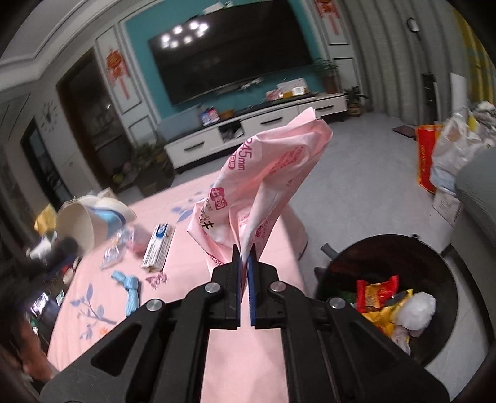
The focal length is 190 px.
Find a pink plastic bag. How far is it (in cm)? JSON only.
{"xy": [260, 177], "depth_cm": 11.0}
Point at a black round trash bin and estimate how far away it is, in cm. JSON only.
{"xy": [376, 258], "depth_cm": 26.1}
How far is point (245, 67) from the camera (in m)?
1.71
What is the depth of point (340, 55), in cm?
163.6
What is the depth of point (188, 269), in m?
0.34
